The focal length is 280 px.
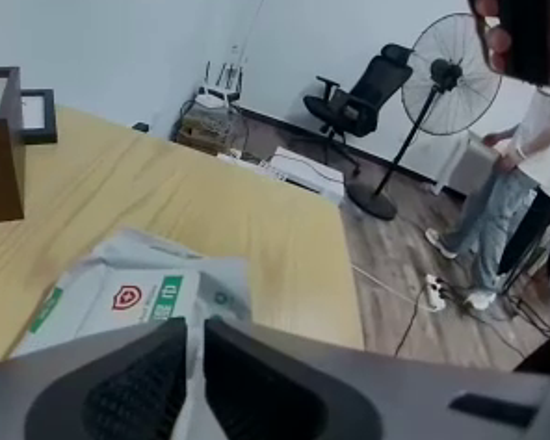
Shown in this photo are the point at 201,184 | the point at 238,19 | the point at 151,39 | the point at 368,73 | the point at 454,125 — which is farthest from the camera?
the point at 368,73

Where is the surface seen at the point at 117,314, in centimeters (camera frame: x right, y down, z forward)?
(-8.2, 5.4, 13.4)

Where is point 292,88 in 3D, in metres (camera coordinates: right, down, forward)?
(0.212, -1.250, 2.554)

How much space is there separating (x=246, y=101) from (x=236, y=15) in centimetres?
83.0

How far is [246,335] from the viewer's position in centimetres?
9.8

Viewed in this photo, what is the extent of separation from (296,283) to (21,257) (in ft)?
0.77

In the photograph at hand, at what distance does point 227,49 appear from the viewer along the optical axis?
2.04 meters

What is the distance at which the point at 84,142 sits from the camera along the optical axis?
0.28m

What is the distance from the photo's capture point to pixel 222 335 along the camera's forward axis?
96 mm

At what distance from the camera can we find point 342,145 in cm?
264.5

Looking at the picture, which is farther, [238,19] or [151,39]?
[238,19]

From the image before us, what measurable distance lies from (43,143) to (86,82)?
493mm

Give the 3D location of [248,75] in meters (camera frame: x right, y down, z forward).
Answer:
(-0.207, -1.376, 2.460)

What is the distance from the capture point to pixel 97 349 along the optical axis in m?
0.07

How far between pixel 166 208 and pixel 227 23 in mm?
2167

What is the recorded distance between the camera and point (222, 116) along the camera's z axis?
163.1cm

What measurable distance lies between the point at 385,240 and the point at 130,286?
1967mm

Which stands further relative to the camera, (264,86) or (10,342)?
(264,86)

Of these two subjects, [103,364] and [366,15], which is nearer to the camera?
[103,364]

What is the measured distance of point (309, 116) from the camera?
2.72 metres

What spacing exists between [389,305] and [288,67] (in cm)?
212.1

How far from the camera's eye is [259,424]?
7.8 cm

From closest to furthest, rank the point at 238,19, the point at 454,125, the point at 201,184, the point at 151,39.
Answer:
the point at 201,184
the point at 151,39
the point at 454,125
the point at 238,19
